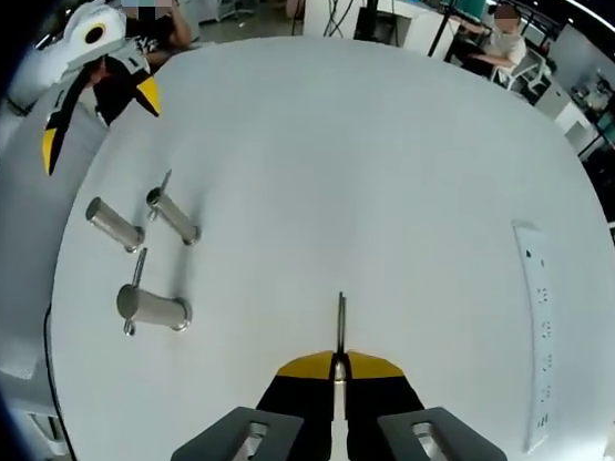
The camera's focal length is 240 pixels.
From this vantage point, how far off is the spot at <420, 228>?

Approx. 18.9 centimetres.

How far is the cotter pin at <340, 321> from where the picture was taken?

Approx. 15.6 centimetres.

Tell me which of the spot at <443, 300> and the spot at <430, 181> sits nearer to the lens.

The spot at <443, 300>.

